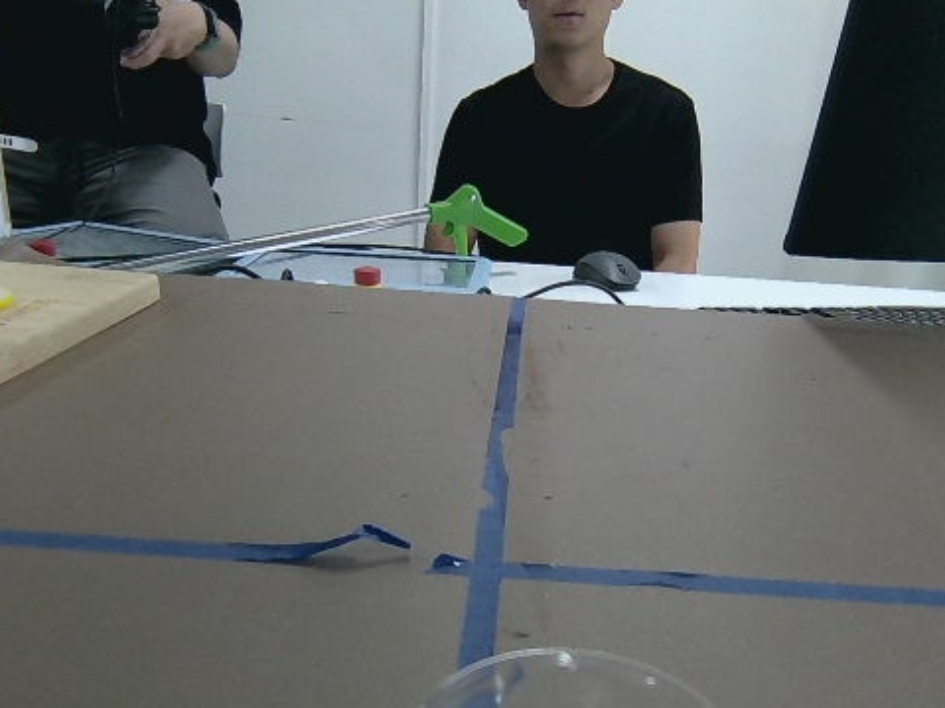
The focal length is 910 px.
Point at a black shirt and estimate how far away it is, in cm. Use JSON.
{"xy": [93, 91], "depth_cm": 152.0}
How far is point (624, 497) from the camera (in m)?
0.36
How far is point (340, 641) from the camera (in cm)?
25.9
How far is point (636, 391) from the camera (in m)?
0.49
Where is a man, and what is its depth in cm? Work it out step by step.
Location: (581, 144)
Edge pixels: (451, 114), (698, 130)
Size in pixels = sqrt((698 - 451)**2 + (130 - 114)**2) = 248 px
Actual size ~ 44.0 cm
Distance from the camera = focal length * actual size / size in pixels = 910 * 44.0 / 248 = 161.5 cm
